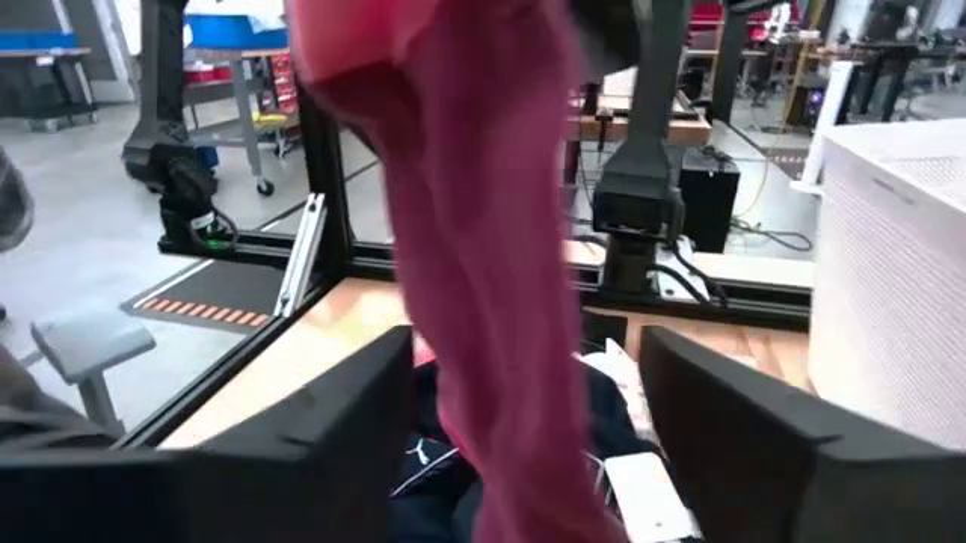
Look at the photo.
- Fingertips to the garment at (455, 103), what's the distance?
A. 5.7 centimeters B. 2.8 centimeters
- A
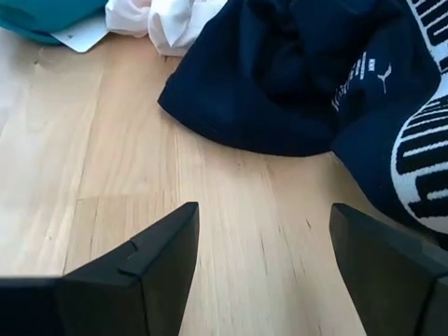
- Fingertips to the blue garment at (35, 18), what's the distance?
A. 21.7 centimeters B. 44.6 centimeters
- A
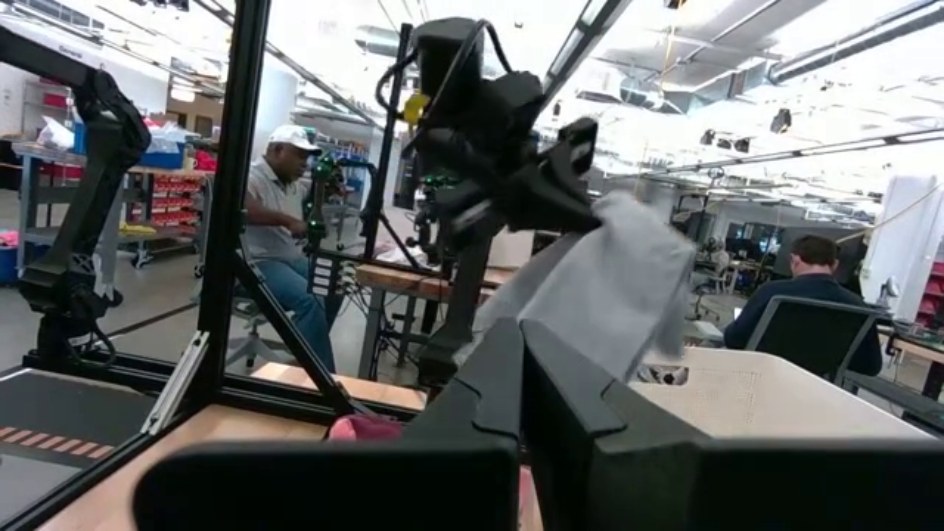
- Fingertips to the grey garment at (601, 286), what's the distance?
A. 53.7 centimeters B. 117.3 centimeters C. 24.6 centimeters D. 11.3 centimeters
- C
